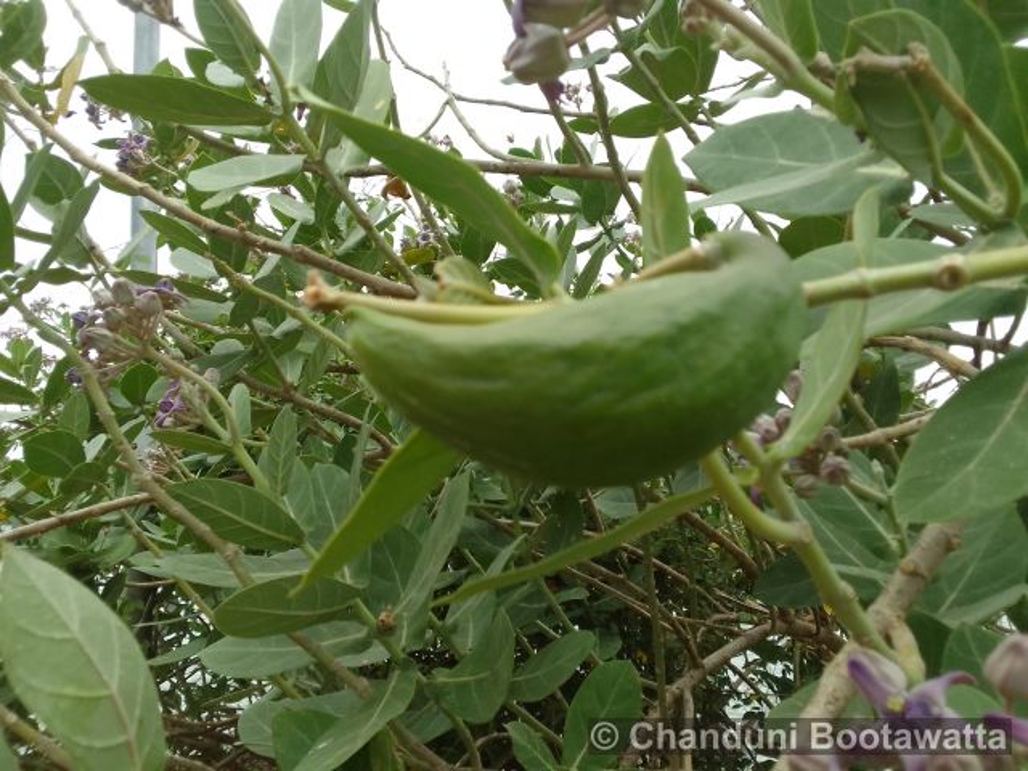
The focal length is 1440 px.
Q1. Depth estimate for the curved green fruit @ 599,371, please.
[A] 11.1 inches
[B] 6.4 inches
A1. [A]

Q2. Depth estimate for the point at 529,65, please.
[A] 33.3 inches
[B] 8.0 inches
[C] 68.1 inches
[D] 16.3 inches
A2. [D]

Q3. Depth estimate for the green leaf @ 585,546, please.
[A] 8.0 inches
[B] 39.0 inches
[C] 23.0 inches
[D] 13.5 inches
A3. [D]

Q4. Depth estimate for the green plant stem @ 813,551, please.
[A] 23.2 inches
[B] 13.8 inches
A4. [B]

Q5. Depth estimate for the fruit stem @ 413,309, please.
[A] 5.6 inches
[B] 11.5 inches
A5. [B]

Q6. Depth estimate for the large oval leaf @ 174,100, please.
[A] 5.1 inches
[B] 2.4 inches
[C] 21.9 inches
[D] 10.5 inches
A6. [C]

